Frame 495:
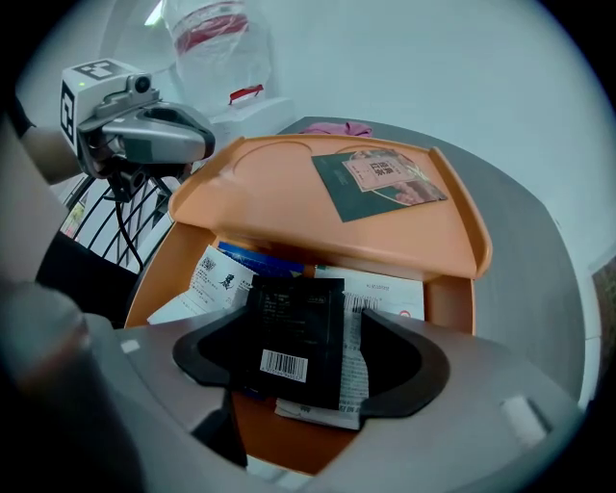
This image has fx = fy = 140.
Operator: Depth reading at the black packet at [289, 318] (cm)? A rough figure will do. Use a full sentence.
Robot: From where the picture was taken, the black packet at [289, 318] is about 10 cm away.
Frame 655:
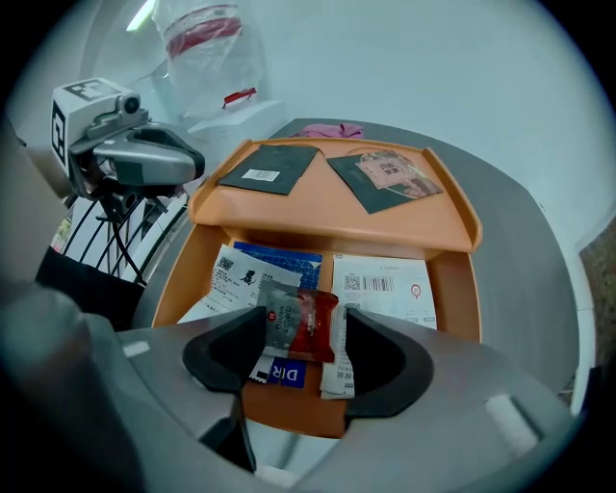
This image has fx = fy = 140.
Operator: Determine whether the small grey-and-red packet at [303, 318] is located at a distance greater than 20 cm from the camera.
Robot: nope
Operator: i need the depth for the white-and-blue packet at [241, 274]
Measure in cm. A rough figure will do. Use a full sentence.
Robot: Measured from the camera, the white-and-blue packet at [241, 274] is 12 cm away.
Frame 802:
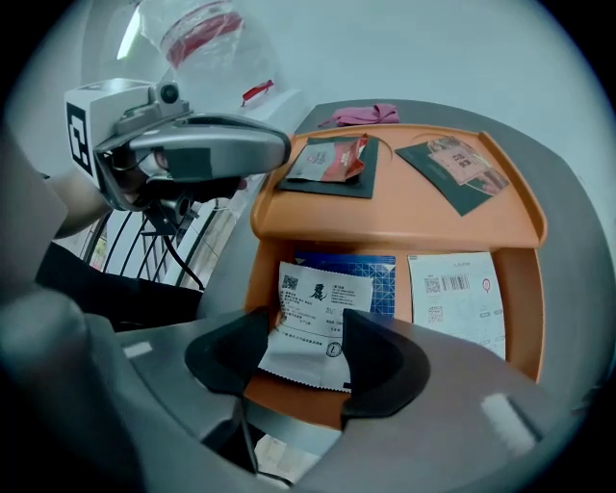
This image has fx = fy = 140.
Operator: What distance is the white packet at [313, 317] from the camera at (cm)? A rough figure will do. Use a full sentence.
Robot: The white packet at [313, 317] lies at roughly 11 cm from the camera.
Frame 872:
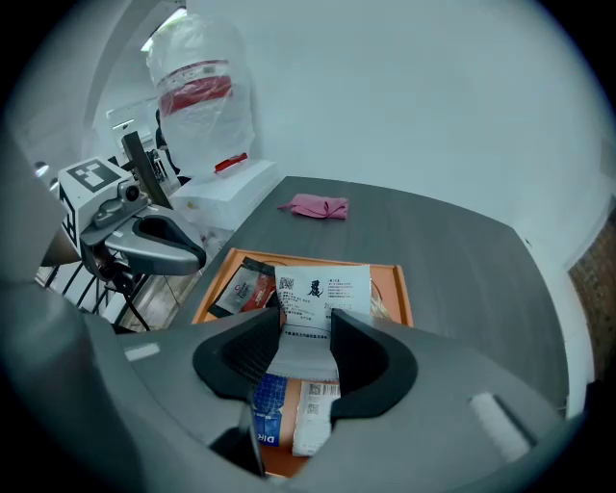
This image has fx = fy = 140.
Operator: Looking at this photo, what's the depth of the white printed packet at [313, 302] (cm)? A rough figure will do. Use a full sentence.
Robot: From where the picture was taken, the white printed packet at [313, 302] is about 10 cm away.
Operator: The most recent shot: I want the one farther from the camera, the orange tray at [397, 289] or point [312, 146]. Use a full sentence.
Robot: Of the pair the orange tray at [397, 289] and point [312, 146], the one farther out is point [312, 146].
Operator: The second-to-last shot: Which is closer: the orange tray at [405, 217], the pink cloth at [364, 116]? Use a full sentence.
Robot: Measured from the camera, the closer of the orange tray at [405, 217] and the pink cloth at [364, 116] is the orange tray.
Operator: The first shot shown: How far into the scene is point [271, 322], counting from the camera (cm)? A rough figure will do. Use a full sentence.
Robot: Point [271, 322] has a depth from the camera of 10 cm.
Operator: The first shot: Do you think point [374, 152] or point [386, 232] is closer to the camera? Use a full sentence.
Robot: Between point [374, 152] and point [386, 232], the lens is nearest to point [386, 232].
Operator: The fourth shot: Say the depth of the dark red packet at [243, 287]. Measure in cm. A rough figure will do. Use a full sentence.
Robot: The depth of the dark red packet at [243, 287] is 17 cm.
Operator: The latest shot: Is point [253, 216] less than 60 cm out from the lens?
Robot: yep
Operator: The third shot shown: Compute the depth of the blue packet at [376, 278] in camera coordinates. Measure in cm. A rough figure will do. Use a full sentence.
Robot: The picture puts the blue packet at [376, 278] at a depth of 12 cm.
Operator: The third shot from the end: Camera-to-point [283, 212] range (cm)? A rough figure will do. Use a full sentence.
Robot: The range from the camera to point [283, 212] is 10 cm.
